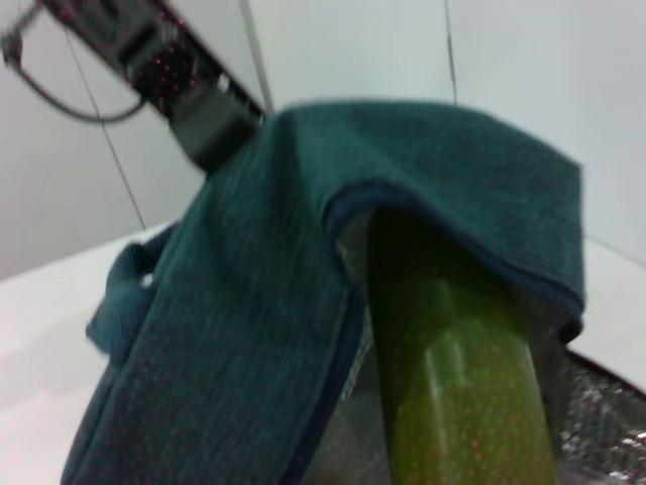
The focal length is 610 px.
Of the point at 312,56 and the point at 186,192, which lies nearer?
the point at 312,56

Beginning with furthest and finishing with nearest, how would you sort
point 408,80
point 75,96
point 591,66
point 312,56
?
point 75,96 > point 312,56 > point 408,80 > point 591,66

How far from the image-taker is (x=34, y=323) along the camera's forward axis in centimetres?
64.3

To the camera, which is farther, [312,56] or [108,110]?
[108,110]

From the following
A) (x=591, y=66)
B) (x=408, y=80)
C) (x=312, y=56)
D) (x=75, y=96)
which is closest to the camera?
(x=591, y=66)

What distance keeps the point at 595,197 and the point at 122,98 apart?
3.369 ft

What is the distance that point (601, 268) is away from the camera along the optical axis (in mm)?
521

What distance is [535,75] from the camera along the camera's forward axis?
21.29 inches

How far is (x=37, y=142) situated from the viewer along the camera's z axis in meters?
1.299

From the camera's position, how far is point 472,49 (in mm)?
608

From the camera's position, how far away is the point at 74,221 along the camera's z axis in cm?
141.3

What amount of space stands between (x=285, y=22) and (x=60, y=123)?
566mm

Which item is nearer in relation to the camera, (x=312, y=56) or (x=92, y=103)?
(x=312, y=56)

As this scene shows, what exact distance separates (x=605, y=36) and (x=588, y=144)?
9.2 cm

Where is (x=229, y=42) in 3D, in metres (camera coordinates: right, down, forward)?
(-0.205, -0.415, 1.259)

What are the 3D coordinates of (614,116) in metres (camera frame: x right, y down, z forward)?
(0.221, -0.100, 0.480)

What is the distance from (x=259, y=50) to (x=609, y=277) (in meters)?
0.887

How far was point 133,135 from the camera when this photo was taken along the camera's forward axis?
1331 millimetres

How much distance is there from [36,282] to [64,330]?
0.426 feet

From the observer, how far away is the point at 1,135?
1271 mm

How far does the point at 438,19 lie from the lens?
639 millimetres

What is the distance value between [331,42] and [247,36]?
0.422 metres

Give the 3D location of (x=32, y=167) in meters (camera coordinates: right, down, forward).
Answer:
(-0.638, -0.169, 1.325)
